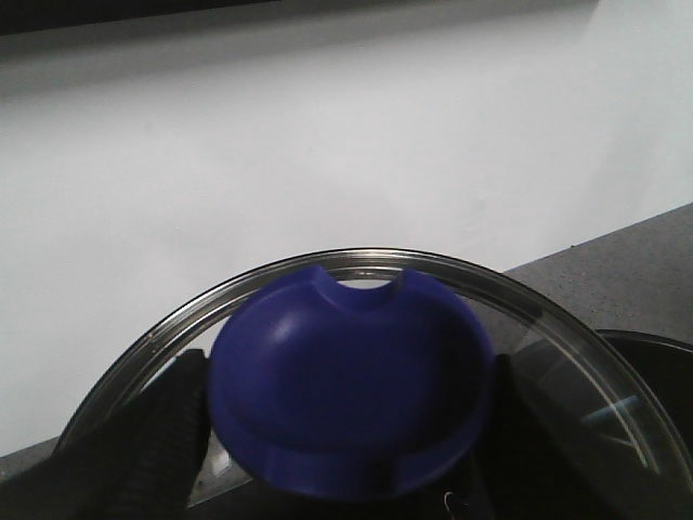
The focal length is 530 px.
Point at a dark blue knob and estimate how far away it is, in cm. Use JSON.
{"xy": [353, 390], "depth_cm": 11.6}
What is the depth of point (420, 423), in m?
0.11
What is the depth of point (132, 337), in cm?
39.6
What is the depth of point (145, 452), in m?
0.07
